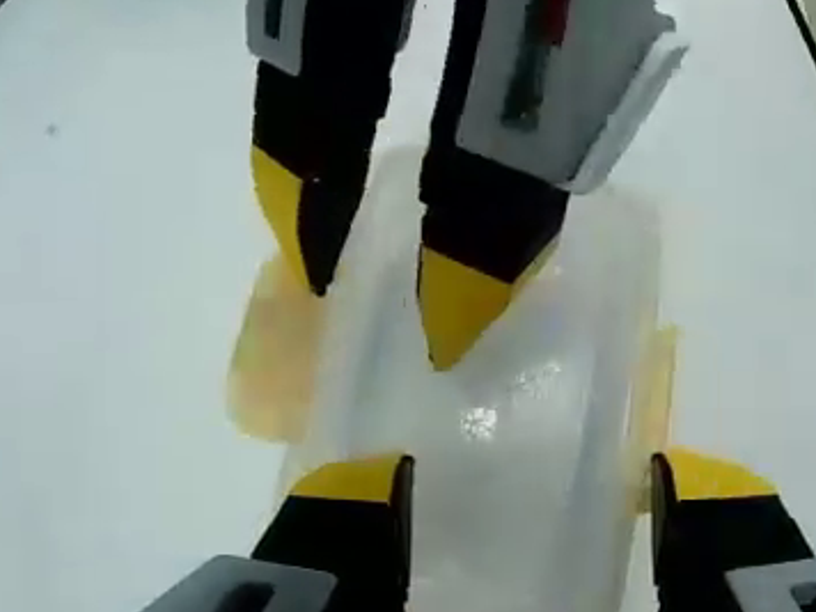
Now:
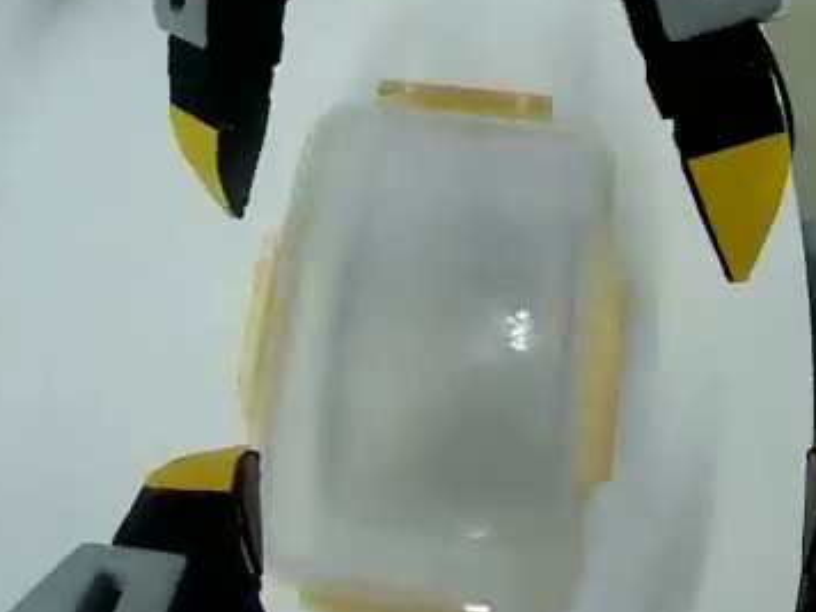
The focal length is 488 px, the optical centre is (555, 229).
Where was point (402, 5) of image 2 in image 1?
hidden
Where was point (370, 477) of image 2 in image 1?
hidden
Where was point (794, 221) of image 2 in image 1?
out of view
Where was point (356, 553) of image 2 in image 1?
hidden
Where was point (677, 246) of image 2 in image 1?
[734, 357]
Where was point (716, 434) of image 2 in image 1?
hidden
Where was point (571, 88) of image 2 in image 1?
[663, 194]
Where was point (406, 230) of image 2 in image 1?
hidden
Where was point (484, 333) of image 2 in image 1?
[546, 403]
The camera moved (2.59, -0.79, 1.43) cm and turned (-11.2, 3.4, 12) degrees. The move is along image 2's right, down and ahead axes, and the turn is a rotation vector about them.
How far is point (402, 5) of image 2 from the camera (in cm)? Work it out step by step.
Same point in image 1: hidden, so can't triangulate
Estimated depth ≈ 25.8 cm
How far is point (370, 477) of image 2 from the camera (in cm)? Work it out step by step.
Same point in image 1: hidden, so can't triangulate
Estimated depth ≈ 18.0 cm
